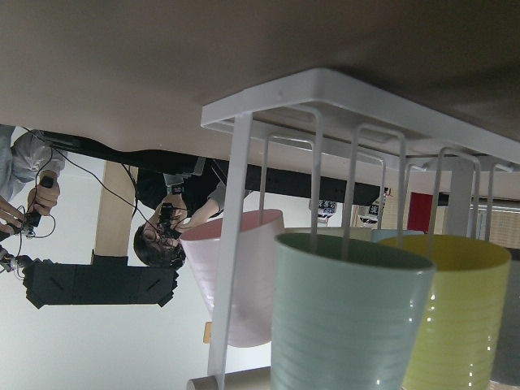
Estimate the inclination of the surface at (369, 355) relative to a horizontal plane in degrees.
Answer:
77 degrees
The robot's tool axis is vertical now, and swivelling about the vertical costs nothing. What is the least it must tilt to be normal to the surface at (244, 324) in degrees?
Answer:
71 degrees
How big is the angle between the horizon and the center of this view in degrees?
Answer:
1 degree
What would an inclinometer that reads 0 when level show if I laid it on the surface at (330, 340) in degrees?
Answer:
78 degrees
